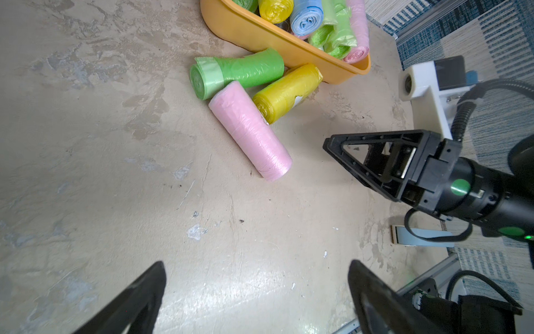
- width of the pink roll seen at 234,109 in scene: 4.6 cm
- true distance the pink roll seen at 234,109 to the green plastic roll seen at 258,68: 8.0 cm
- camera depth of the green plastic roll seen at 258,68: 27.4 cm
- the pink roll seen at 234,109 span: 13.1 cm
